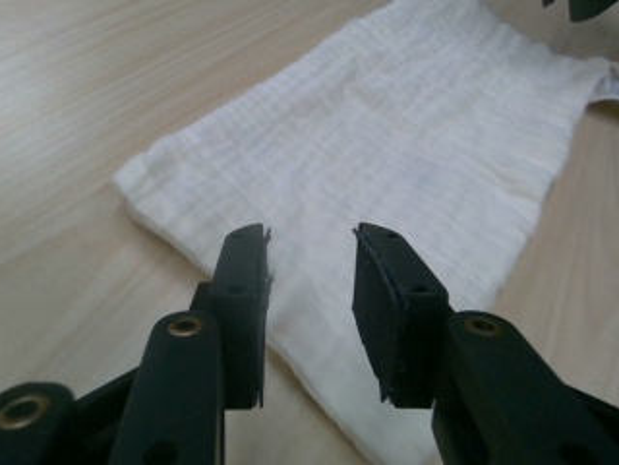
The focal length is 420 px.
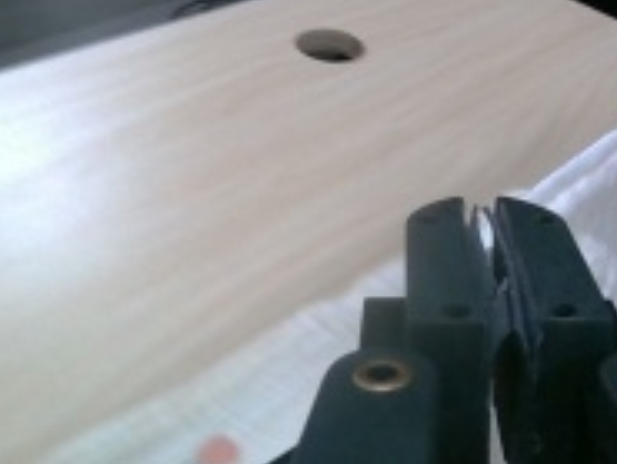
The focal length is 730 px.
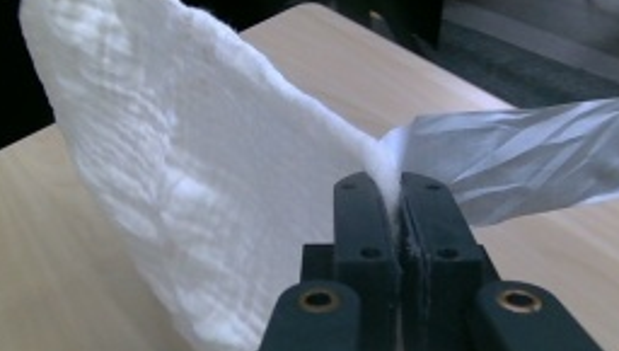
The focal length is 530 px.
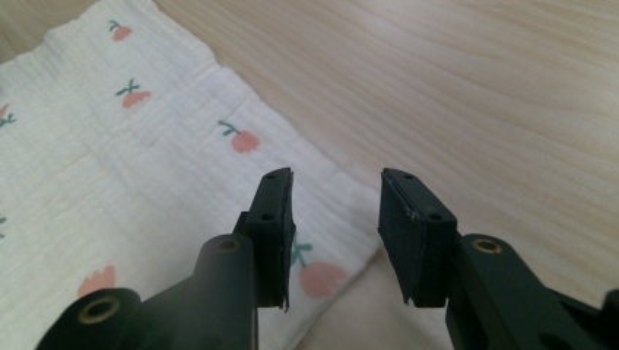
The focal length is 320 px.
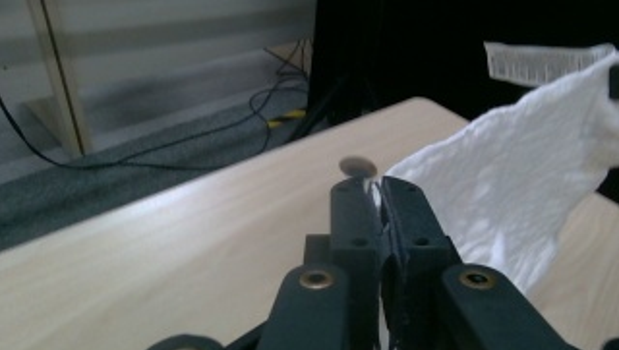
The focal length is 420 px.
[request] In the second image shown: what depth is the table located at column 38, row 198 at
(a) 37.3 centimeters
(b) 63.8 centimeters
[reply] a
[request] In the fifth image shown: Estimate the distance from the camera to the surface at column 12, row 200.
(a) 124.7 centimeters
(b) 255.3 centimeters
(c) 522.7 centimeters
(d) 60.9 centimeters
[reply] a
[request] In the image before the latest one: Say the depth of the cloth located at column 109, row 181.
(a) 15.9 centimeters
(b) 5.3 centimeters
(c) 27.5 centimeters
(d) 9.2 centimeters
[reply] a
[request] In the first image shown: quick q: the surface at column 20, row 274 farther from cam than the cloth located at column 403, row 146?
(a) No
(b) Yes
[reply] a
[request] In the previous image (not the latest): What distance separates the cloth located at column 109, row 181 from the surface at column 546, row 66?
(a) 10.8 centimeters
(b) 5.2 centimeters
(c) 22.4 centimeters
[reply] c
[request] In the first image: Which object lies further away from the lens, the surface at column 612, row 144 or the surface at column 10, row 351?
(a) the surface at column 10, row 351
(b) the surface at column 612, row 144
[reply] b
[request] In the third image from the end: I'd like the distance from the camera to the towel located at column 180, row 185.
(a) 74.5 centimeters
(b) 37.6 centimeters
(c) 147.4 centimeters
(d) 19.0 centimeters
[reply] d
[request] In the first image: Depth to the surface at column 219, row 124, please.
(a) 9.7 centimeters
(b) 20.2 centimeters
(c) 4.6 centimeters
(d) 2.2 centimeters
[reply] b
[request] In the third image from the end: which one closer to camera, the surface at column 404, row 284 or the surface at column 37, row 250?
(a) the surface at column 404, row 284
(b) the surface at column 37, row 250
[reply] a
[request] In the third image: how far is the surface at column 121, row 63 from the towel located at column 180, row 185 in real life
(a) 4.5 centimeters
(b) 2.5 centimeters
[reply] a
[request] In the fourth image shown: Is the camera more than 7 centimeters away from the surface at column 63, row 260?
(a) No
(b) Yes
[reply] b
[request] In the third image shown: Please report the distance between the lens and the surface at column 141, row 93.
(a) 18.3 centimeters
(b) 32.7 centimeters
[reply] a
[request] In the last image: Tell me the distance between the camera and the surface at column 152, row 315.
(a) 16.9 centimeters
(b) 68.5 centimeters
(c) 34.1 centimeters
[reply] c
